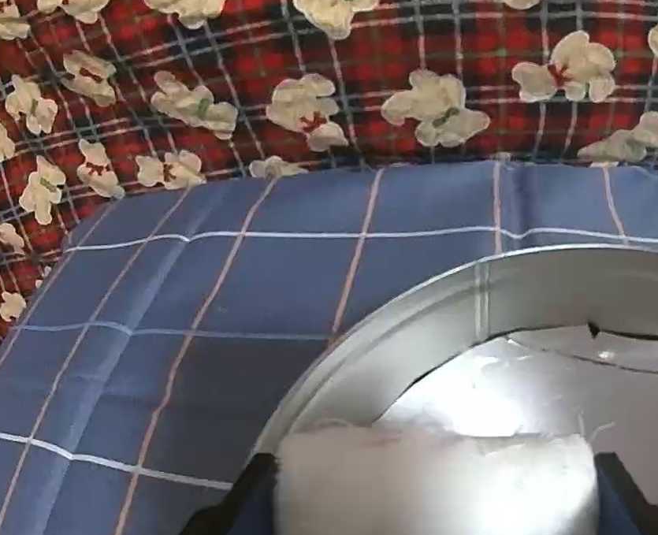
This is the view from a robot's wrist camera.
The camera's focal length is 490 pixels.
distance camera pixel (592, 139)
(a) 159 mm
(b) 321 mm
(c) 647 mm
(b)
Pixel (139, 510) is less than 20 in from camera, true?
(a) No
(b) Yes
(b)
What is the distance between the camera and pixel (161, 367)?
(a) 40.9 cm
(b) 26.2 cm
(b)
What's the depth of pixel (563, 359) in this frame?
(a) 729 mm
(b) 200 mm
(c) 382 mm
(b)
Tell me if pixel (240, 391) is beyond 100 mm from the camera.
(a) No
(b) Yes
(b)
